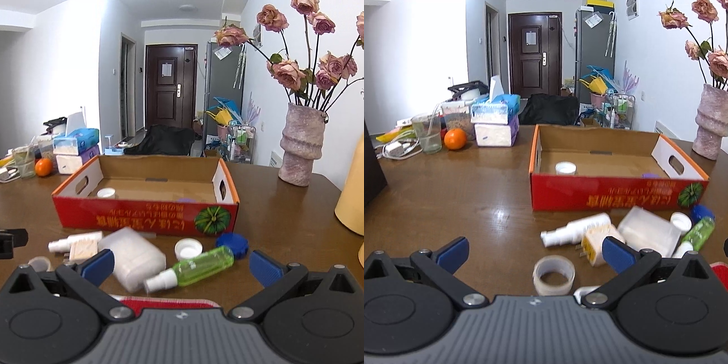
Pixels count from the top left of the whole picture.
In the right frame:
Prompt: Checking: how far is point (569, 34) from my camera right now? Round it. Tell me briefly.
Response: The camera sees point (569, 34) at a depth of 3.7 meters.

Prompt: What's the distance between the tape roll at (554, 276) and point (422, 155)? Round it. Answer in a sentence.
Response: The straight-line distance between the tape roll at (554, 276) and point (422, 155) is 0.5 meters.

Prompt: Can you tell if the tape roll at (554, 276) is more than 0.11 meters away from the camera? Answer yes or no.
Response: yes

Prompt: Which is nearer to us in this shot, point (571, 104) or point (594, 88)? Answer in a sentence.
Response: Between point (571, 104) and point (594, 88), the one closer to the camera is point (571, 104).

Prompt: Now determine: point (535, 14) or point (422, 155), which is farther from the camera? Answer in a sentence.
Response: Comparing how far point (535, 14) and point (422, 155) are from the camera, the farther is point (535, 14).

Prompt: Could you estimate how far point (542, 122) is from the camera? Round it. Answer in a sentence.
Response: From the look of it, point (542, 122) is 1.8 meters from the camera.

Prompt: Judge whether point (500, 259) lies more than 0.3 meters away from the camera. Answer yes or no.
Response: no

